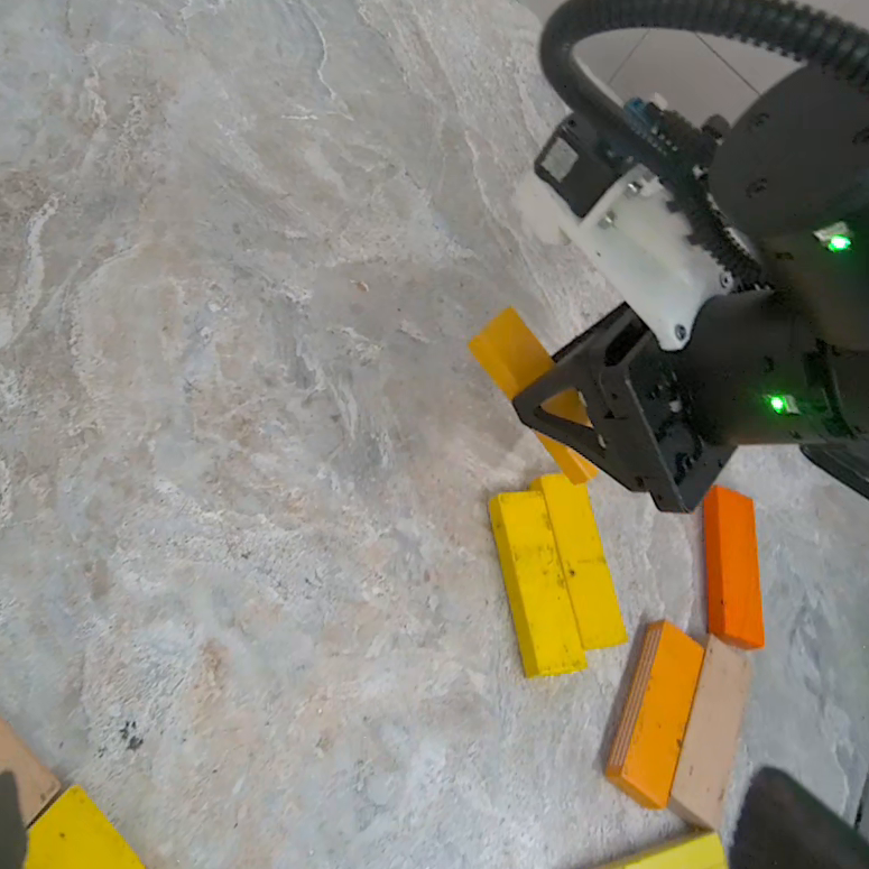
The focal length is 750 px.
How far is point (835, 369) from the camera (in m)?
0.248
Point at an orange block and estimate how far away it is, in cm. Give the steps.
Position in the image: (733, 534)
Edges: (728, 490), (737, 645)
Apparent size = √((737 - 728)² + (645 - 490)²) = 155 px
Physical size ≈ 8.9 cm
Depth = focal length · physical size / apparent size = 750 · 8.9 / 155 = 43.1 cm
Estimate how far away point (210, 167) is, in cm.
45.1
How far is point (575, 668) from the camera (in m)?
0.382
